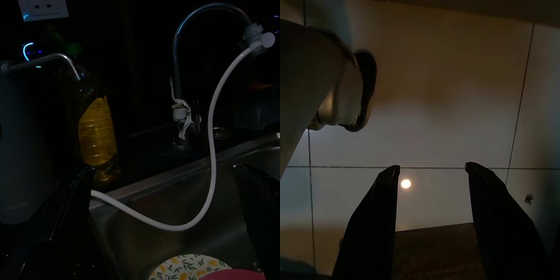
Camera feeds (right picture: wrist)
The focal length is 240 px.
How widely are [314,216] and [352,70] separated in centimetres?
51.0

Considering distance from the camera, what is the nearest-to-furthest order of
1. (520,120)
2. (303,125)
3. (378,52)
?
(303,125)
(378,52)
(520,120)

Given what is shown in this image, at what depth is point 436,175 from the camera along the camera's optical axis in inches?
25.54

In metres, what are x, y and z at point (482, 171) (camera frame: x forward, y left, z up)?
(0.099, -0.026, -0.013)

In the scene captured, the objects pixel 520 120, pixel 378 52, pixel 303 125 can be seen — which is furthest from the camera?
pixel 520 120

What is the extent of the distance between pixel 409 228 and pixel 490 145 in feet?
1.08

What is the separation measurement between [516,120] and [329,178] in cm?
51.9

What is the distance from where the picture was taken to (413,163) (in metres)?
0.63

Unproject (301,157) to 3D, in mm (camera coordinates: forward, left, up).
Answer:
(582, 296, -44)

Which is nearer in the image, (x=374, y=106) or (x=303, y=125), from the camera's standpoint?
(x=303, y=125)

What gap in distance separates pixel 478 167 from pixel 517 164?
2.100ft

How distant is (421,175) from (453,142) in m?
0.13

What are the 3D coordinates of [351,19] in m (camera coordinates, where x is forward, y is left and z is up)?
(0.501, 0.148, 0.262)

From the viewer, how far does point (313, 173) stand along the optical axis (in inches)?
23.43

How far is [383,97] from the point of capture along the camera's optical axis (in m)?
0.56

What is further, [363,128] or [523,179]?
[523,179]

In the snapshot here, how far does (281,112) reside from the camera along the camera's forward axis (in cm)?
12.2

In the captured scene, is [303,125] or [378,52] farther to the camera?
[378,52]

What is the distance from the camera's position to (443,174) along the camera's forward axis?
65.1 cm

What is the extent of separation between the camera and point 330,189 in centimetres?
61.4

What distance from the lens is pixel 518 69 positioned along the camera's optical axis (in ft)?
1.99

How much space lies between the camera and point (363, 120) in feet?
1.85

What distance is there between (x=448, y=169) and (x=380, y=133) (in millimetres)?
212
